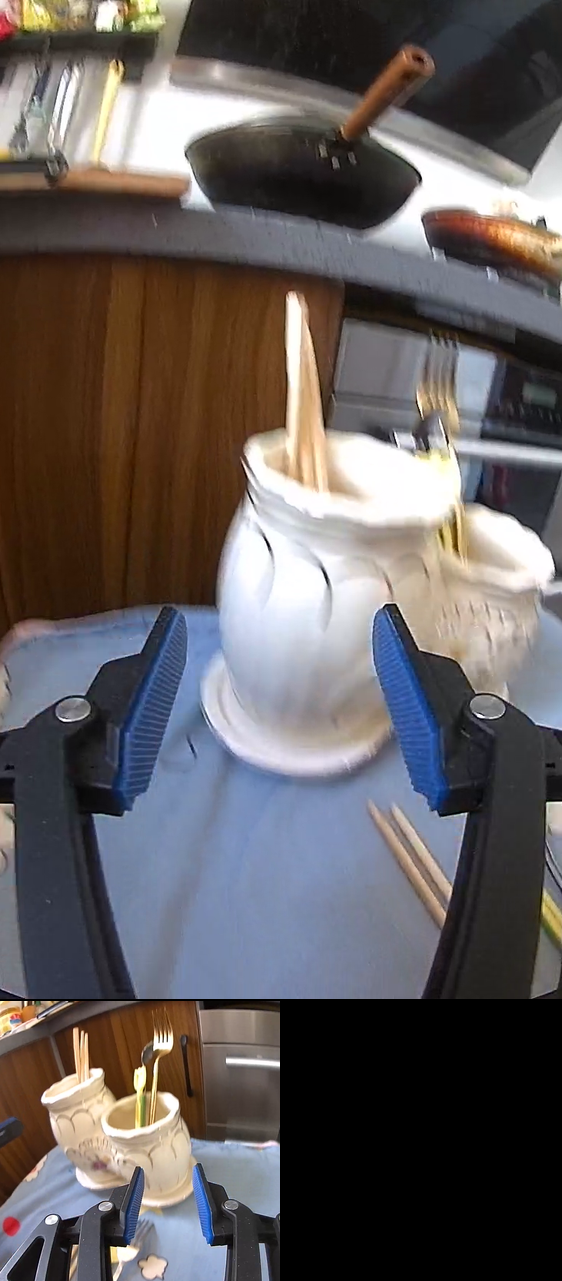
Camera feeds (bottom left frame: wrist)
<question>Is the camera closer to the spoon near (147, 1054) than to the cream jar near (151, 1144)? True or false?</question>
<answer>False</answer>
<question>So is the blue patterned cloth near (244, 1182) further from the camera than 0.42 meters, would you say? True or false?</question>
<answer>False</answer>
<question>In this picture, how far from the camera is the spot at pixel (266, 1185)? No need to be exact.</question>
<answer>Around 0.19 meters</answer>
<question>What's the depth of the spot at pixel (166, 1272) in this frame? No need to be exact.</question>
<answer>Around 0.15 meters</answer>
